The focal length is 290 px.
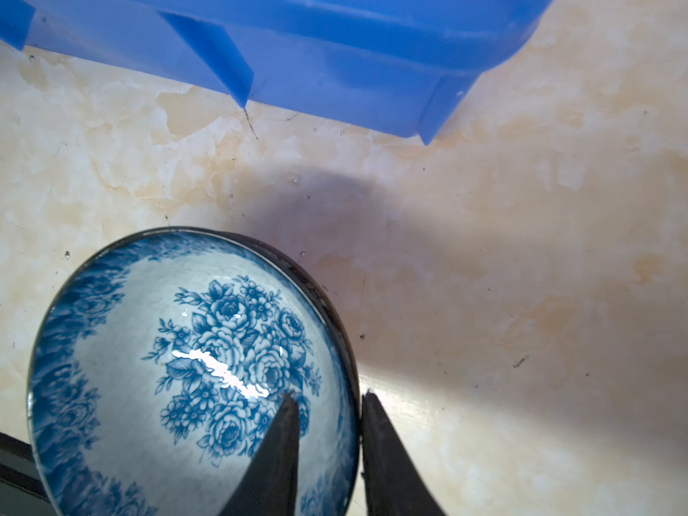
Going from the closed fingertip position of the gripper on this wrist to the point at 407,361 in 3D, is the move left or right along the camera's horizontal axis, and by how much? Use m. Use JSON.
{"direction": "right", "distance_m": 0.040}

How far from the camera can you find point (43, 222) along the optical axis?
0.579ft

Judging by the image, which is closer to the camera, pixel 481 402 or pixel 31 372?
pixel 31 372

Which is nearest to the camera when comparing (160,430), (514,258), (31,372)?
(31,372)

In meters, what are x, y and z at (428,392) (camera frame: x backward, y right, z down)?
(-0.161, 0.045, 0.067)

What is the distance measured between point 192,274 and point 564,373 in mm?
186

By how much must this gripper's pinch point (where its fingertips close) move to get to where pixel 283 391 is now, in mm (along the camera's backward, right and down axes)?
(-39, -22, 11)

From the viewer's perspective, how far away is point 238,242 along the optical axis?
99 mm

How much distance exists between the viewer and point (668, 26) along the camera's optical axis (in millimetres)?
147

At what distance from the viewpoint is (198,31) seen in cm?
10.0

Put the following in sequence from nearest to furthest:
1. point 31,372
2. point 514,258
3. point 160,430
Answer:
point 31,372 → point 160,430 → point 514,258

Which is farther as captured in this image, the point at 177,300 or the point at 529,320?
the point at 529,320

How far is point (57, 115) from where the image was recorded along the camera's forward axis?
0.570ft

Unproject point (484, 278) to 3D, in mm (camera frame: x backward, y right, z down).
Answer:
(-157, 73, 10)

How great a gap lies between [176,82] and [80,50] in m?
0.058

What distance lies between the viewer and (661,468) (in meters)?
0.154

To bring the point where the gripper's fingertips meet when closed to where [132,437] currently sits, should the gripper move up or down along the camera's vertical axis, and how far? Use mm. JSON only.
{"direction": "down", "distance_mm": 24}

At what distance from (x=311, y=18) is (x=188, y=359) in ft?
0.446

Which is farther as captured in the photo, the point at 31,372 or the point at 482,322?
the point at 482,322

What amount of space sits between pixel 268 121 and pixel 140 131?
0.273ft

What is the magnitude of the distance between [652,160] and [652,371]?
0.097 metres

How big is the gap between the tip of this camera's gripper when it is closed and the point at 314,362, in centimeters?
3.1

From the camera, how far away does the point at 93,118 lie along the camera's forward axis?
0.564ft

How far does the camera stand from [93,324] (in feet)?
0.351

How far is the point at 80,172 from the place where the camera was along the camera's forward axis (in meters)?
0.174

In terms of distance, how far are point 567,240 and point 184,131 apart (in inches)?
8.67

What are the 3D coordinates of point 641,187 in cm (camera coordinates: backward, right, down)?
(-15.0, 14.7, -3.3)
